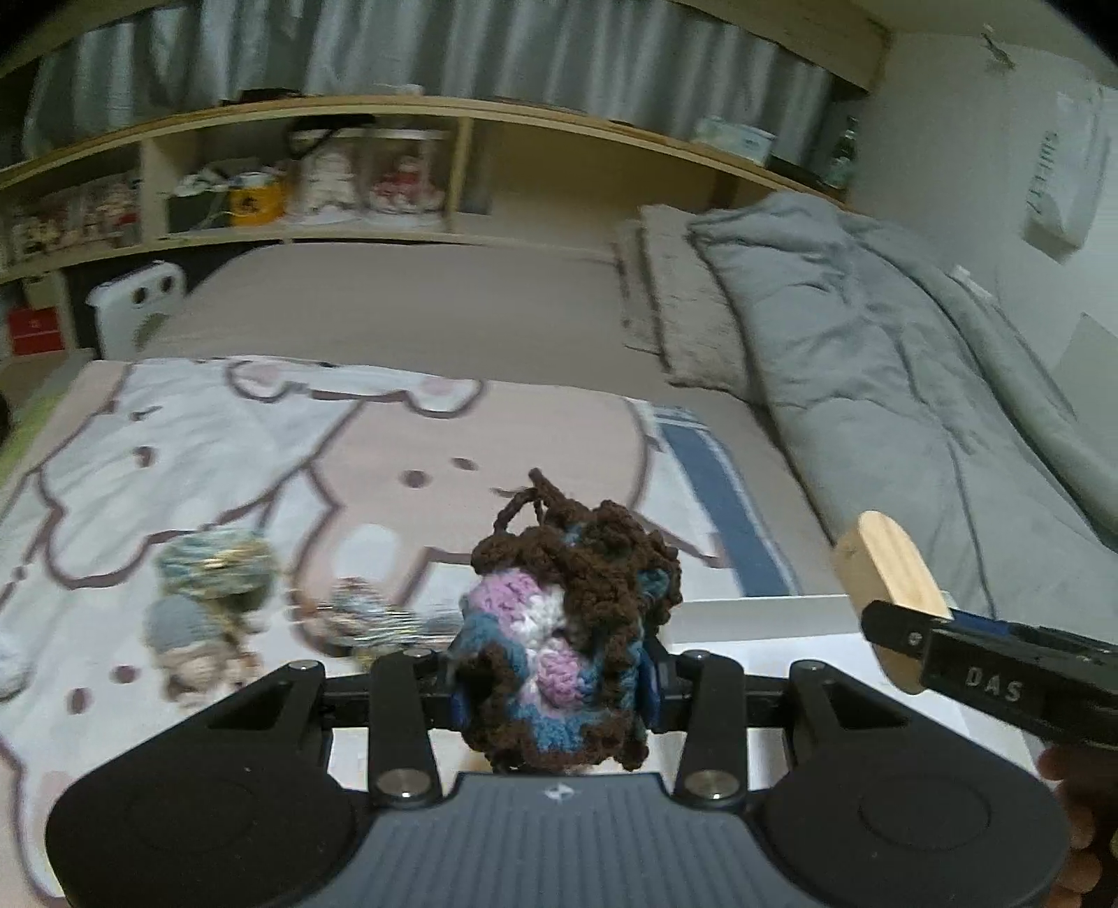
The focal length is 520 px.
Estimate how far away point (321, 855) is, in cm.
4.4
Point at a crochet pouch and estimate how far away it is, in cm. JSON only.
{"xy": [567, 629], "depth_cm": 12.5}
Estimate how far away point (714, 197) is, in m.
1.134
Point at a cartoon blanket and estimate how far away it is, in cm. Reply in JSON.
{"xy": [210, 434], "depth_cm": 42.7}
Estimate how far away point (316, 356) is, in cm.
57.1
